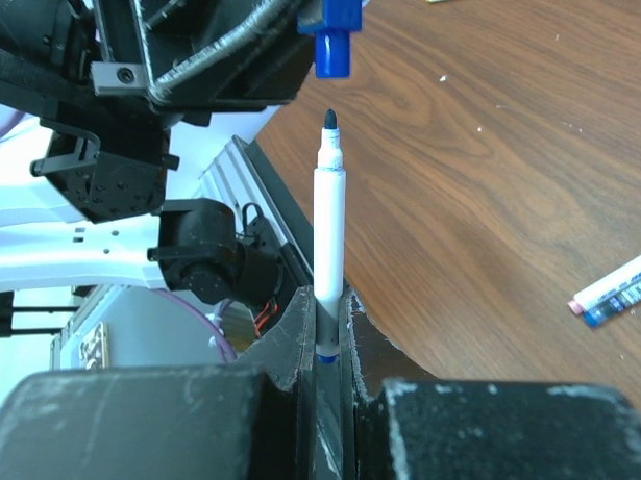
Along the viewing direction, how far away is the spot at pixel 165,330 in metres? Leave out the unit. 0.598
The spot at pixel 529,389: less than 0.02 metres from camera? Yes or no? No
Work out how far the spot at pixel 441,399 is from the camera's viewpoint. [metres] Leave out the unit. 0.032
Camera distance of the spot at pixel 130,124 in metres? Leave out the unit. 0.253
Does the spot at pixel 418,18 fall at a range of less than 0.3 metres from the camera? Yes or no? No
